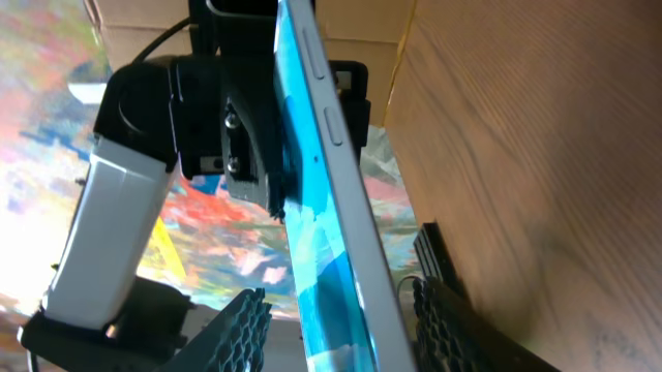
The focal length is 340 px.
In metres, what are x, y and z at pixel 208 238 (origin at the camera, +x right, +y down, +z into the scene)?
(-0.416, 0.189, 1.169)

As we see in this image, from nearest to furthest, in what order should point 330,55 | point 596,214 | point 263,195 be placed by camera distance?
point 263,195 < point 596,214 < point 330,55

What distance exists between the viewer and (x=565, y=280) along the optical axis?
296mm

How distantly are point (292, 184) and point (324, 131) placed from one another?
3.4 cm

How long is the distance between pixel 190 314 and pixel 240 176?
304 millimetres

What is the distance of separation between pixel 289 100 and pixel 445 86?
0.474m

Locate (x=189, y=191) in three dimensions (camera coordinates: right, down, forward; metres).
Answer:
(-0.409, 0.022, 0.994)

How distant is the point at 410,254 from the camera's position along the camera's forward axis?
1341mm

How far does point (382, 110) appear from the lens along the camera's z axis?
0.808 m

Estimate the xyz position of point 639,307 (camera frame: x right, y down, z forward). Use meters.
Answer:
(0.220, 0.087, 0.235)

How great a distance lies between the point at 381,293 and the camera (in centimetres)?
6.0

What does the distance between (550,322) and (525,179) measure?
0.140 meters

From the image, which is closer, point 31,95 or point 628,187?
point 628,187

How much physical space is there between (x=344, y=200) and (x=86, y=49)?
2.662 feet

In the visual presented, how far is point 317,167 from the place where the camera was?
0.078m

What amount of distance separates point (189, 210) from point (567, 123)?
1006 mm

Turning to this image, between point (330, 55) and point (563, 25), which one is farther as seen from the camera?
point (330, 55)

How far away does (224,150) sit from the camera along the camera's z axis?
0.157m

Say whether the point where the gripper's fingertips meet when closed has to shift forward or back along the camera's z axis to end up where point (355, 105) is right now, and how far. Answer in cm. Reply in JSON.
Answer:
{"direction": "forward", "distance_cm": 9.0}

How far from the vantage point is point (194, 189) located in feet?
3.244

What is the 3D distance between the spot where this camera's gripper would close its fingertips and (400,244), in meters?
1.241

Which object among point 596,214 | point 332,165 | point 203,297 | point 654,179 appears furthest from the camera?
point 203,297

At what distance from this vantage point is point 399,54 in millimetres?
707

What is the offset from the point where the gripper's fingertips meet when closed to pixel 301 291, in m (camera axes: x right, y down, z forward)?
(-0.008, 0.001, 0.015)

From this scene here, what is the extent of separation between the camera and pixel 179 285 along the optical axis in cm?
139.0

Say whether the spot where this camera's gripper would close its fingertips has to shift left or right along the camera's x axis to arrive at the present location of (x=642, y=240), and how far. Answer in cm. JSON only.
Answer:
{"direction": "right", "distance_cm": 22.0}

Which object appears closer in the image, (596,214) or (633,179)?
(633,179)
